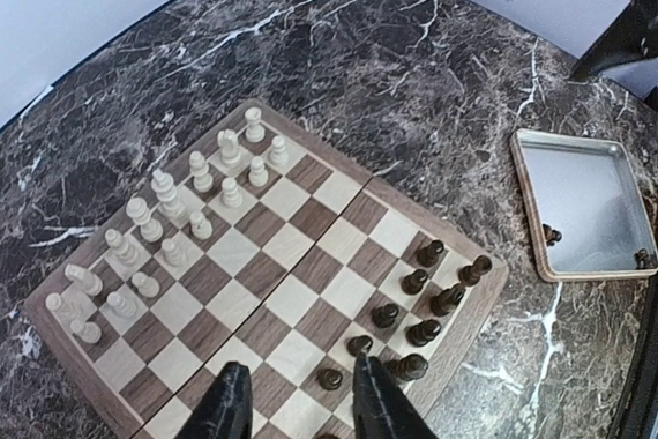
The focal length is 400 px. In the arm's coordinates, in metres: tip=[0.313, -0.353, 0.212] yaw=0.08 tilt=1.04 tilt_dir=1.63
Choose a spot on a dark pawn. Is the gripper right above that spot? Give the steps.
Dark pawn: at (443, 303)
Going straight down, the gripper lands at: (293, 398)
Error right in the picture ≈ 0.104 m
Error up in the picture ≈ 0.058 m
Picture right, in the arm's axes = (cos(yaw), sin(yaw)) = (cos(0.08), sin(0.08)) = (0.997, 0.080)
Picture up, in the arm's axes = (-sin(yaw), cos(yaw)) = (-0.080, 0.997)
Move = error right × picture right + error up × picture up = 0.104 × (0.997, 0.080) + 0.058 × (-0.080, 0.997) = (0.099, 0.066) m
New position = tip + move = (0.313, -0.353) + (0.099, 0.066) = (0.412, -0.287) m
Length of the move = √(0.099² + 0.066²) = 0.119 m
Lined up (within 0.02 m)? 0.119 ≥ 0.02, so no
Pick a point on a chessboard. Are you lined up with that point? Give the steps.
Chessboard: at (276, 267)
Going straight down, the gripper lands at: (293, 398)
Error right in the picture ≈ -0.011 m
Error up in the picture ≈ 0.096 m
Picture right, in the arm's axes = (cos(yaw), sin(yaw)) = (cos(0.08), sin(0.08)) = (0.997, 0.080)
Picture up, in the arm's axes = (-sin(yaw), cos(yaw)) = (-0.080, 0.997)
Move = error right × picture right + error up × picture up = -0.011 × (0.997, 0.080) + 0.096 × (-0.080, 0.997) = (-0.019, 0.095) m
New position = tip + move = (0.313, -0.353) + (-0.019, 0.095) = (0.294, -0.258) m
Length of the move = √((-0.019)² + 0.095²) = 0.097 m
Lined up (within 0.02 m)? 0.097 ≥ 0.02, so no
